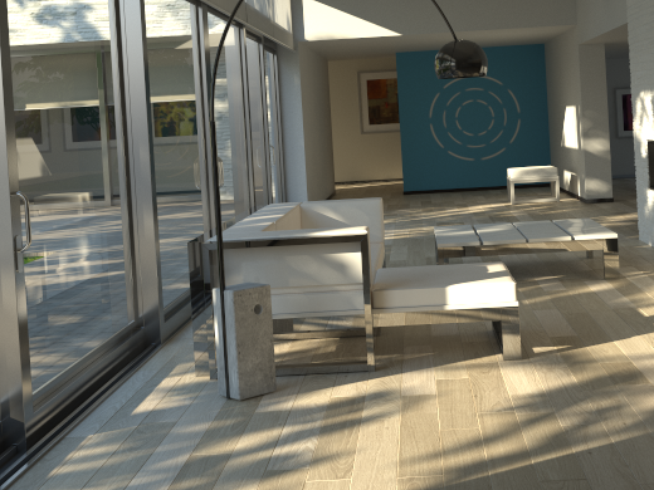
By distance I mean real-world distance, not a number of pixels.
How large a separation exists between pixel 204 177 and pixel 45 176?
308 centimetres

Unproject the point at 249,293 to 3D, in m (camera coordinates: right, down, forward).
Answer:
(-0.33, 0.21, 4.88)

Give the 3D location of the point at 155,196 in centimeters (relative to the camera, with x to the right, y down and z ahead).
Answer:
(-95, -27, 623)

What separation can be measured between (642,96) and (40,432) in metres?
6.16

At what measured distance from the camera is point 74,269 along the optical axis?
17.0 feet

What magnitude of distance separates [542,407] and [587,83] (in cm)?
961

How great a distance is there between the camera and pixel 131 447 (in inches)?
169

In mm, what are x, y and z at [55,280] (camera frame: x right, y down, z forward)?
(-1169, 149, 4923)

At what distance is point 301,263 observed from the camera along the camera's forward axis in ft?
17.4

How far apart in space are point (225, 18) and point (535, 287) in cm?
347

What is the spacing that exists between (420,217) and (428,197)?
322cm

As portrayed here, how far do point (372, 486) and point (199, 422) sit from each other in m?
1.15

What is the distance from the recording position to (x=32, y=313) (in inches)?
182

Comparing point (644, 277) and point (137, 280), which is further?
point (644, 277)

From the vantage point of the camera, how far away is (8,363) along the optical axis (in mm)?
4361

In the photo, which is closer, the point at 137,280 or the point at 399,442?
the point at 399,442

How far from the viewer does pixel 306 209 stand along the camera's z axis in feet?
23.9

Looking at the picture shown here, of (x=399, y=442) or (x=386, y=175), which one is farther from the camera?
(x=386, y=175)

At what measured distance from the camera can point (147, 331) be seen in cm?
624

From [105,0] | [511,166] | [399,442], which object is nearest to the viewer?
[399,442]

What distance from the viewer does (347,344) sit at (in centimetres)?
593

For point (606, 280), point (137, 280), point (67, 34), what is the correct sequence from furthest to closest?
point (606, 280) > point (137, 280) > point (67, 34)

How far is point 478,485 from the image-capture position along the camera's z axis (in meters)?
3.57
